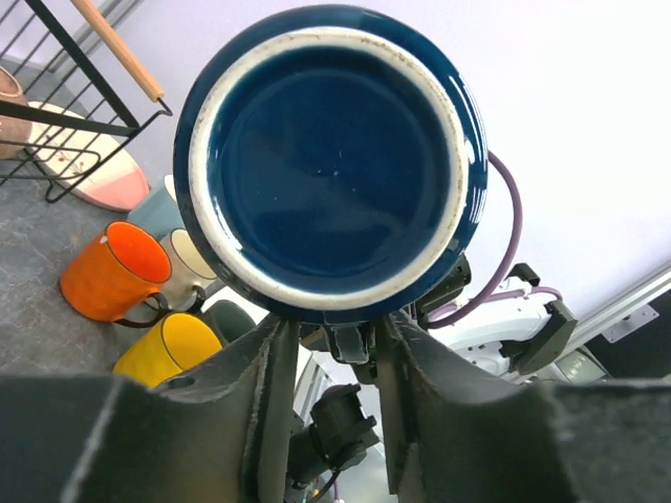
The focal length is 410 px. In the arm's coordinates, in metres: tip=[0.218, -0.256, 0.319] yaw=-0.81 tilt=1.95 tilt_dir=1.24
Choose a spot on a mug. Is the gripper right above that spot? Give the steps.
Mug: at (122, 267)
Going straight down, the gripper lands: below the image
Offset right in the image ≈ -0.097 m
Offset up in the image ≈ 0.264 m
Image right, in the arm's axes = (cos(yaw), sin(yaw)) = (cos(-0.81), sin(-0.81)) = (0.689, -0.724)
Image up, in the arm's axes = (-sin(yaw), cos(yaw)) = (0.724, 0.689)
Move = offset right × image right + offset up × image up = -0.097 × (0.689, -0.724) + 0.264 × (0.724, 0.689) = (0.124, 0.252) m
Goal = tip + move = (0.218, -0.256) + (0.124, 0.252) = (0.342, -0.004) m
Distance to move = √(0.124² + 0.252²) = 0.281 m
Lined up (within 0.02 m)? 0.281 ≥ 0.02, so no
